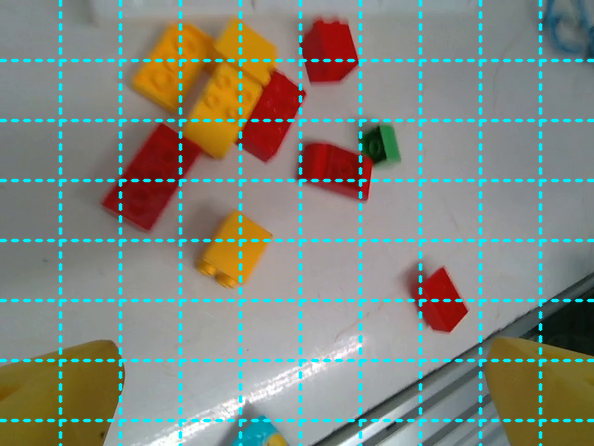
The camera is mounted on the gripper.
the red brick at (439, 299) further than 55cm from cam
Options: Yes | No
No

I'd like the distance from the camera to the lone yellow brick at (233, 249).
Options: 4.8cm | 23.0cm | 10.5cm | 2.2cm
23.0cm

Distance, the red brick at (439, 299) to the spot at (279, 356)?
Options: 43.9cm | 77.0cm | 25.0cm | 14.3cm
14.3cm

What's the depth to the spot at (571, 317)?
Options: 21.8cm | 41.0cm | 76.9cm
41.0cm

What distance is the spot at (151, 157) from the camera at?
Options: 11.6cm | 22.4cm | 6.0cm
22.4cm

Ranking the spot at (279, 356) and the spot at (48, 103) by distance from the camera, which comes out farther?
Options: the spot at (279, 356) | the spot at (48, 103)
the spot at (279, 356)

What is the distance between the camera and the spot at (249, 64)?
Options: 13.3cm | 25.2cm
25.2cm

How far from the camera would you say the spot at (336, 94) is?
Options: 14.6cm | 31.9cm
31.9cm

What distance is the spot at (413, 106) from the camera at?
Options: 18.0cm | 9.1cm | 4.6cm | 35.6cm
35.6cm

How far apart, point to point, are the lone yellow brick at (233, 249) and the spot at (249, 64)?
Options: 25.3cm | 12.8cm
12.8cm

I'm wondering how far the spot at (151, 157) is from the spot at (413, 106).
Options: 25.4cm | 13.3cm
25.4cm

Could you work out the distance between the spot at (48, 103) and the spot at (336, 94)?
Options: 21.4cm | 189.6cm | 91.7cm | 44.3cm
21.4cm

